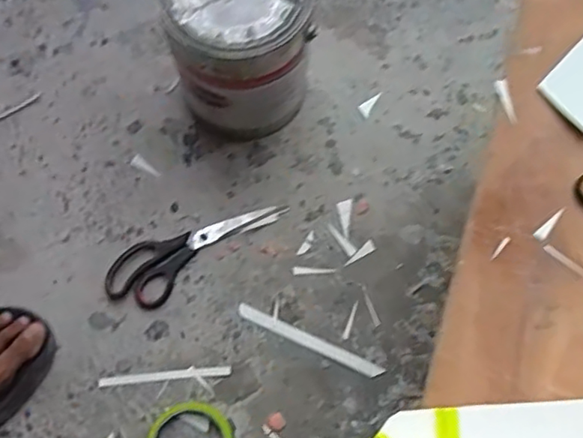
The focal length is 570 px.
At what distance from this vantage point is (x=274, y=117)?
2.316 ft

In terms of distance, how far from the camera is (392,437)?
0.427 m

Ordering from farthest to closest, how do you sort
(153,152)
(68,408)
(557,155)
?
(153,152) > (68,408) > (557,155)

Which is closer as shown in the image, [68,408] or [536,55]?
[536,55]

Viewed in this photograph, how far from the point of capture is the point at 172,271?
0.700m

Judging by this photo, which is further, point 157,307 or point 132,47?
point 132,47

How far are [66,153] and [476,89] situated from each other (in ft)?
1.800

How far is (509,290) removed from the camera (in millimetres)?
466

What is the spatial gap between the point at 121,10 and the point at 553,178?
0.610 m

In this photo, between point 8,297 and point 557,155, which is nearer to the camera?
point 557,155

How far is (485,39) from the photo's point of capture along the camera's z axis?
0.798 m

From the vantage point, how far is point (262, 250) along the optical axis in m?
0.713

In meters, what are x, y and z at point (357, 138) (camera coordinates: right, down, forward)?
(0.087, -0.106, 0.756)

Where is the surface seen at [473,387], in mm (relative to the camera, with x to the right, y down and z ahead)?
(140, 130, 443)

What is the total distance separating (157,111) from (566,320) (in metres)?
0.542

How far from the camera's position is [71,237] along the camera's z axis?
0.714m

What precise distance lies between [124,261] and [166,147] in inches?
6.19

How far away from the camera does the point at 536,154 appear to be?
49.6 centimetres

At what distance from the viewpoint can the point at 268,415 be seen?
662 millimetres

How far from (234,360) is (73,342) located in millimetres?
192

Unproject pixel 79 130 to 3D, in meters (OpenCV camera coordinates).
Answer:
(-0.275, -0.115, 0.746)

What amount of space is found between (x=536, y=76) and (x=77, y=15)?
23.79 inches

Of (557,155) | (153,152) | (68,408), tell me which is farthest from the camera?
(153,152)
